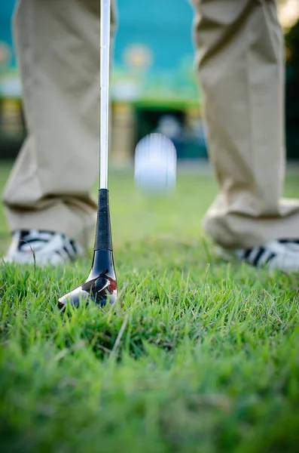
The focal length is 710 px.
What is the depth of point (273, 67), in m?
0.272
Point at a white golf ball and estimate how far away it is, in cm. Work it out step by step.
Position in the image: (155, 164)
Endpoints: (155, 134), (155, 194)
Apparent span = 194 - 134 = 60 px
Physical span ≈ 6.2 cm
Depth = focal length * physical span / apparent span = 710 * 6.2 / 60 = 73.4 cm
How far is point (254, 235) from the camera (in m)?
0.279
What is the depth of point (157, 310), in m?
0.190
